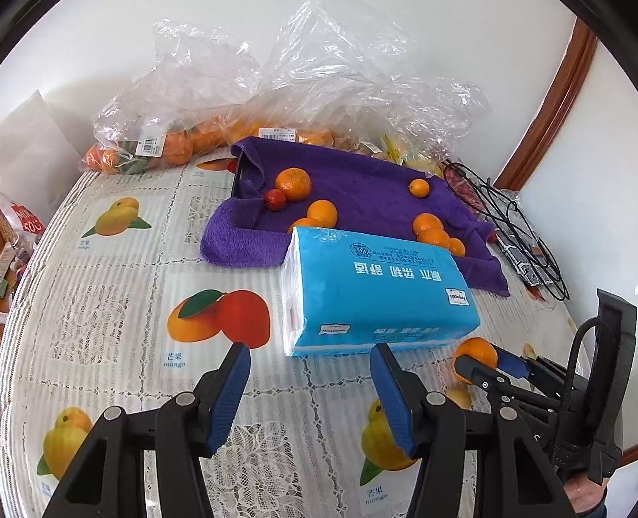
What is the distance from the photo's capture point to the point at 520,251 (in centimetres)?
38.9

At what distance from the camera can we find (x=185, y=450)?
4.8 centimetres

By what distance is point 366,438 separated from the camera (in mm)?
153

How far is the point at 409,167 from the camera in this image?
0.41m

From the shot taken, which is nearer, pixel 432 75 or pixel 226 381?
pixel 226 381

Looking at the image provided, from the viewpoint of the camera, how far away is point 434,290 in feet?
0.61

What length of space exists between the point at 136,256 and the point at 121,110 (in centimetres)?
18.7

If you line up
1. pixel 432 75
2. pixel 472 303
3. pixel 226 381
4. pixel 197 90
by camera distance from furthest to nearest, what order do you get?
pixel 432 75 → pixel 197 90 → pixel 472 303 → pixel 226 381

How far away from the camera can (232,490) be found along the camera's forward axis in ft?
0.35

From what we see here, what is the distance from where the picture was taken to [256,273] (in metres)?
0.23

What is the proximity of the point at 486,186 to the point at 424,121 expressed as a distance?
0.951 ft

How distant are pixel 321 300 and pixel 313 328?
1.8 centimetres

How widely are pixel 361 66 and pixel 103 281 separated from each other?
0.31 metres

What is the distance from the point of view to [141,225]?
0.23 meters

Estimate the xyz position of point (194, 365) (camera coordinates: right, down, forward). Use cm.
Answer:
(-8.9, 7.5, 15.9)

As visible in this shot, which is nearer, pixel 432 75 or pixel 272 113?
pixel 432 75

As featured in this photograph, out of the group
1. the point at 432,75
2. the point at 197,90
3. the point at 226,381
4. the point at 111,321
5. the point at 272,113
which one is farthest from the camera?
the point at 272,113

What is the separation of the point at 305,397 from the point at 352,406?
1.43 inches

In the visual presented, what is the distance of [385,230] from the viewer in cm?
32.0

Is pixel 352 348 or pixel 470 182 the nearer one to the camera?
pixel 352 348

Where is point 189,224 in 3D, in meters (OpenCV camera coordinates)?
(-0.133, -0.038, 0.245)

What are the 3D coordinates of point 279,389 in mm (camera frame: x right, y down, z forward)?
(-28, 91, 165)

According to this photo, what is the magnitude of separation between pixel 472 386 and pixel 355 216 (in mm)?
237
